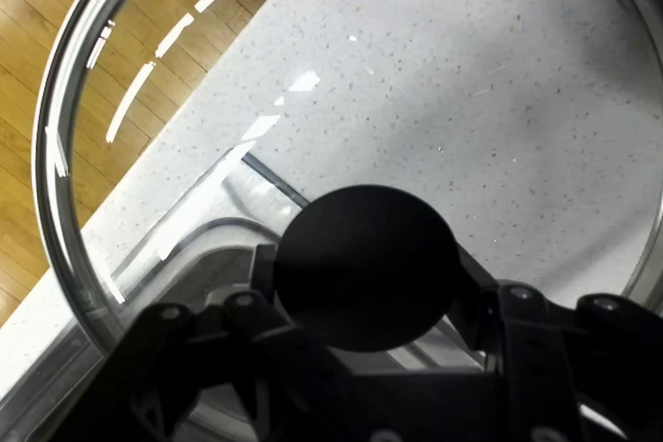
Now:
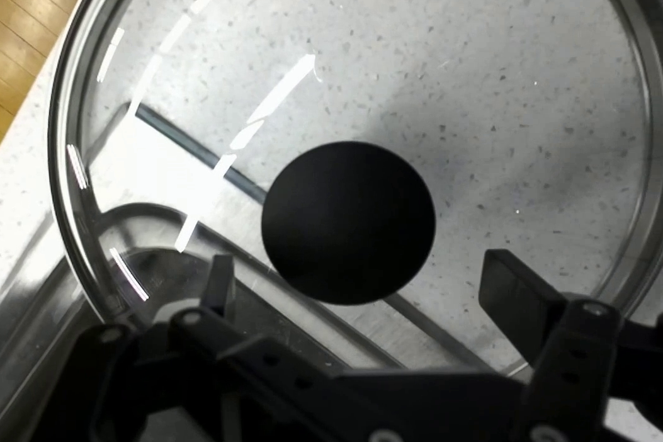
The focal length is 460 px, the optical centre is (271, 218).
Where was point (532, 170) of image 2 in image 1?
[509, 214]
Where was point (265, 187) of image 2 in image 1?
hidden
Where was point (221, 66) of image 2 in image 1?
[306, 130]
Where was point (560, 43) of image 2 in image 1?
[535, 136]
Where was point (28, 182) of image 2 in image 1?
[150, 196]
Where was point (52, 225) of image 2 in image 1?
[164, 228]
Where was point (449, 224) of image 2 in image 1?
hidden
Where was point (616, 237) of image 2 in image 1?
[558, 261]
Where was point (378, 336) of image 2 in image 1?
hidden
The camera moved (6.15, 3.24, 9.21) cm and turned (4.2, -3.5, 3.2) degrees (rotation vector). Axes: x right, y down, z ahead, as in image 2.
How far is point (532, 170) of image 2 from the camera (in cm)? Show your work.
Same point in image 1: (509, 214)
Lens distortion: small
Without the rotation = (509, 214) rotated by (-4.2, 3.5, -3.2) degrees = (546, 234)
Parallax in y = 234 − 170 = 64 px
Pixels from centre = 234 − 218 = 16 px
Depth = (focal length × move down − pixels from centre × move ahead) ÷ parallax = (460 × 3.24 − 16 × 9.21) ÷ 64 = (1490.4 − 147.36) ÷ 64 = 1343.04 ÷ 64 = 21.0 cm
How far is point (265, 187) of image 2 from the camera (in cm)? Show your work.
Same point in image 1: hidden, so can't triangulate
Depth ≈ 22.6 cm
